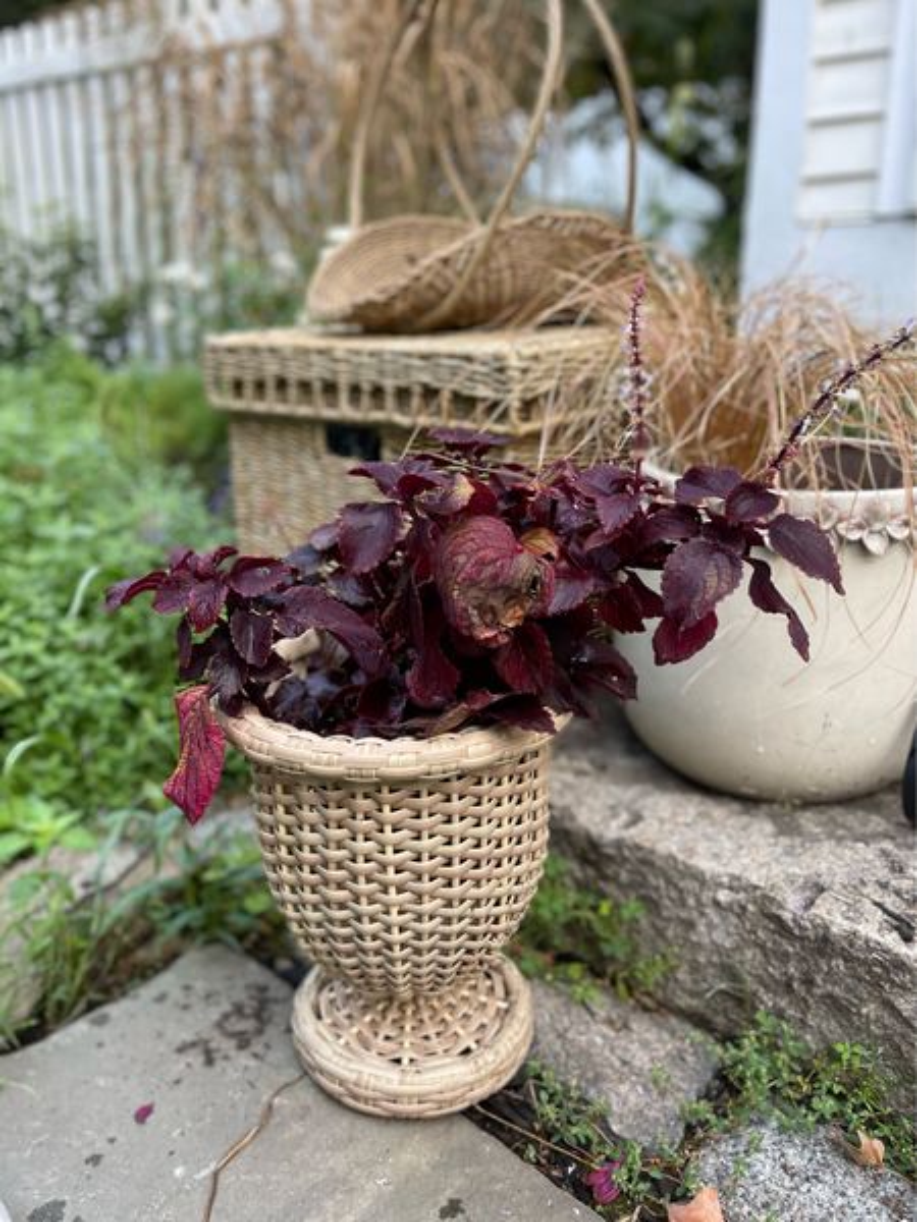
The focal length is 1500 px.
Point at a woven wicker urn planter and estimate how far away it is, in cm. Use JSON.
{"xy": [404, 903], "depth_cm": 106.3}
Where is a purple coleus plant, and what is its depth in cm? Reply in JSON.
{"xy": [469, 597], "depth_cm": 96.3}
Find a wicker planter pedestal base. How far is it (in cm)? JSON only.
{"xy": [414, 1041], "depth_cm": 116.3}
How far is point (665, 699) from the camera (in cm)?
130.1
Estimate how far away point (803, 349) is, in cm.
132.2
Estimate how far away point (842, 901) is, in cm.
116.8
